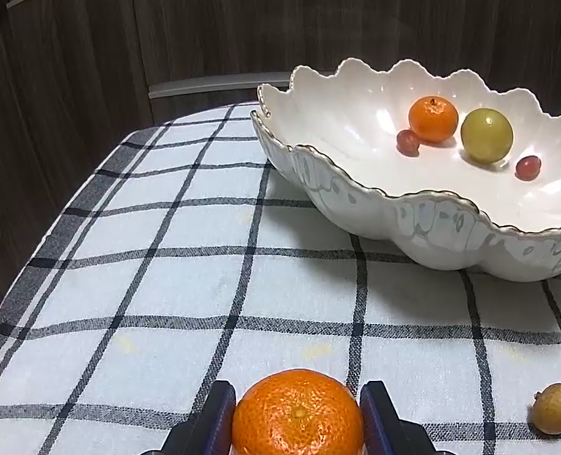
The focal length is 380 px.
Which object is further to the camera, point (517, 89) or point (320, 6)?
point (320, 6)

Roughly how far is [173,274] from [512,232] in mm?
172

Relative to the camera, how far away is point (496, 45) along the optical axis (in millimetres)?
670

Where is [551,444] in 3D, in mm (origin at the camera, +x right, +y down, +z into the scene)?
(117, 87, 109)

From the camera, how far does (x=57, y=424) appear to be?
13.0 cm

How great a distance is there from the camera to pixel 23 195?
845mm

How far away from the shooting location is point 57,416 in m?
0.133

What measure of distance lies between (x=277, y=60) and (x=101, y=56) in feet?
1.321

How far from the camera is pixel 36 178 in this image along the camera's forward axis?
0.899m

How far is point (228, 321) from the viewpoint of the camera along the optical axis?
6.98 inches

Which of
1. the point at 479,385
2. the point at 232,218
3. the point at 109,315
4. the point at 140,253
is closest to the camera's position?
the point at 479,385

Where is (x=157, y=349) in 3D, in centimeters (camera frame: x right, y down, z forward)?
(-5.9, 5.6, 16.4)

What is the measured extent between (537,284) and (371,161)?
0.160m

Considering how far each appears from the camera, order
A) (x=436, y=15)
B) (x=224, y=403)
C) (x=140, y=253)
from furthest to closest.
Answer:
(x=436, y=15) > (x=140, y=253) > (x=224, y=403)

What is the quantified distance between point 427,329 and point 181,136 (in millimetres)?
295

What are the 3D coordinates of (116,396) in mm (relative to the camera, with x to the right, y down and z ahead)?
(-74, 71, 143)

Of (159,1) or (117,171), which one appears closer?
(117,171)

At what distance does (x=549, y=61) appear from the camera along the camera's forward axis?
0.660m

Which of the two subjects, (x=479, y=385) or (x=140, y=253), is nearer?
(x=479, y=385)

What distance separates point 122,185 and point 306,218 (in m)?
0.156

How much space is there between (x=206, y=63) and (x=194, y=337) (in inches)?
28.96

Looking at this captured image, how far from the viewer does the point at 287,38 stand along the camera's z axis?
0.725 m

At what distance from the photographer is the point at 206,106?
826 millimetres
